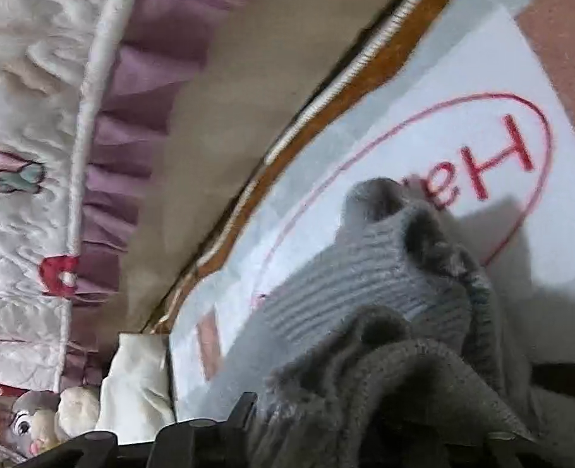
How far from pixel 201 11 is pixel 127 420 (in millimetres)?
584

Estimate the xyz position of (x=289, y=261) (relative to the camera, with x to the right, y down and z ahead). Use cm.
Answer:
(0.1, 1.9, 32.1)

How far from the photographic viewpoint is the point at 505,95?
0.543ft

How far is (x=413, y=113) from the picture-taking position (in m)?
0.213

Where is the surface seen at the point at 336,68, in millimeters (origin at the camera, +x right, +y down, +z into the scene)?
(29, -101, 272)

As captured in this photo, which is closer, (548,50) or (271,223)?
(548,50)

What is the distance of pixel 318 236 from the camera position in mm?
288

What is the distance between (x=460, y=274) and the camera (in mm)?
134

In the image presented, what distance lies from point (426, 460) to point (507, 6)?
6.83 inches

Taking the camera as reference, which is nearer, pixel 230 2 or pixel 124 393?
pixel 230 2

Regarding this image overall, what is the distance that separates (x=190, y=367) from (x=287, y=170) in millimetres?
307

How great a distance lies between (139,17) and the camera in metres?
0.198

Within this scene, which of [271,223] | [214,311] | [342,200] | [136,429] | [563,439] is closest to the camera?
[563,439]

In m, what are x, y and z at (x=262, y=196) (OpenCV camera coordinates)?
(-0.019, -0.029, 0.357)

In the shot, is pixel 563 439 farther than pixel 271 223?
No

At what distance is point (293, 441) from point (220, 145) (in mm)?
262

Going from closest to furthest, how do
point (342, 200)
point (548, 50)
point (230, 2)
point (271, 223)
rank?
1. point (548, 50)
2. point (230, 2)
3. point (342, 200)
4. point (271, 223)

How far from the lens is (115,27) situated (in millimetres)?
200

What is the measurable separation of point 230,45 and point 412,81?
96 mm

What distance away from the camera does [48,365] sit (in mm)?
837

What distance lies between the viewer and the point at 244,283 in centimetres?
38.8

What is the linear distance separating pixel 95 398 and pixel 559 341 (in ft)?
2.997

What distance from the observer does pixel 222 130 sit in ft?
1.012
